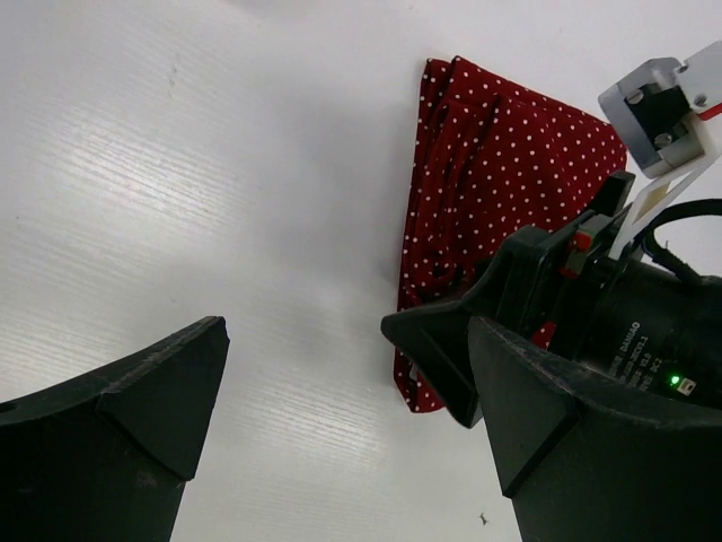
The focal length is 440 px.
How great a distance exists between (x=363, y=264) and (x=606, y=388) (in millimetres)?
244

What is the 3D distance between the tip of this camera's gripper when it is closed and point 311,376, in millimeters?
174

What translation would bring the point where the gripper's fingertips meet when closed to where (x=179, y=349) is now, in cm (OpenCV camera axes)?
(-4.1, 0.2, -3.7)

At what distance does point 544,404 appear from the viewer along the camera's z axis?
90mm

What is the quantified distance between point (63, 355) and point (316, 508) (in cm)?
19.8

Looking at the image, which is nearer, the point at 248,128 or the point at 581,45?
the point at 248,128

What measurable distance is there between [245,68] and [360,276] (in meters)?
0.157

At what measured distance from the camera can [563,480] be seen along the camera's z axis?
0.081m

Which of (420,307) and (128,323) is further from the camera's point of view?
(128,323)

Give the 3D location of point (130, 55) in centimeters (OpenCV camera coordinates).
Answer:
(-13.7, -13.0, 25.6)

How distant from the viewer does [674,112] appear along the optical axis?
157 mm

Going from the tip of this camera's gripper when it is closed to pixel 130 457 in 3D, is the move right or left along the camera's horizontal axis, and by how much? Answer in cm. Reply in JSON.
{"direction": "left", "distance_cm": 4.2}

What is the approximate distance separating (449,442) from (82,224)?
0.306 m

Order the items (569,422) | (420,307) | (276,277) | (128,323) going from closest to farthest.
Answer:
1. (569,422)
2. (420,307)
3. (128,323)
4. (276,277)

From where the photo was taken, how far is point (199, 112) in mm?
272

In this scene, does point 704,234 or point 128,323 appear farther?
point 704,234

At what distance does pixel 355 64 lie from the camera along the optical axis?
309mm

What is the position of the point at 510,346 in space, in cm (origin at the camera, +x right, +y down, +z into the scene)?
(3.7, 1.7, 11.2)

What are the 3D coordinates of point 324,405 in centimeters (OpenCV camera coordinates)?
(-2.9, 9.2, 31.7)

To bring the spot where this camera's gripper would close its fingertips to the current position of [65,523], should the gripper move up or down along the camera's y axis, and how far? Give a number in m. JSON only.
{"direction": "down", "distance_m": 0.025}

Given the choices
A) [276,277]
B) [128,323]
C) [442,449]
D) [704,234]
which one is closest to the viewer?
[128,323]

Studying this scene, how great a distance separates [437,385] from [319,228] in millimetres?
137

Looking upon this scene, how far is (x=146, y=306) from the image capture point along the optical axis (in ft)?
0.878

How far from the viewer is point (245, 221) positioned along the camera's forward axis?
28.7 cm

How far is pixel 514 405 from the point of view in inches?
4.21

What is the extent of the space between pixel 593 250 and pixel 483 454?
0.259 m

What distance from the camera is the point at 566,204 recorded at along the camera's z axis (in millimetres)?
344
